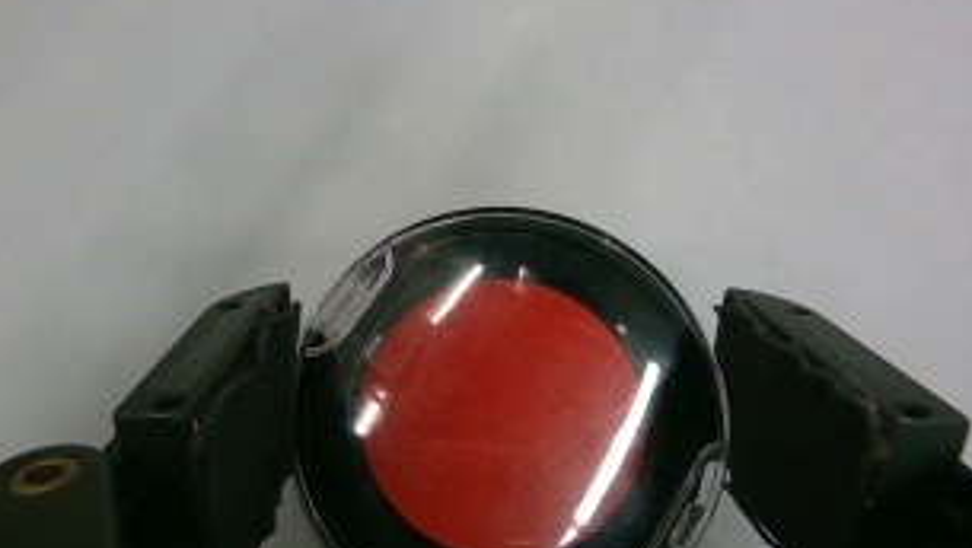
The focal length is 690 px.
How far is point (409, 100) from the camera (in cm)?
14.0
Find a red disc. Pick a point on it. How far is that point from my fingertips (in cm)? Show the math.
Where the fingertips would meet: pixel (499, 358), depth ~ 11.4 cm
Red disc: pixel (498, 415), depth ~ 8.5 cm
Ahead = object depth - fingertip depth = 8.5 - 11.4 = -2.9 cm
Right of the fingertips ~ -0.2 cm
Down from the fingertips ~ 0.5 cm
Total distance = sqrt(ahead**2 + right**2 + down**2) = sqrt((-2.9)**2 + (-0.2)**2 + 0.5**2) = 2.9 cm
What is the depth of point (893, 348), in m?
0.124
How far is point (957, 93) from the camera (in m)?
0.142
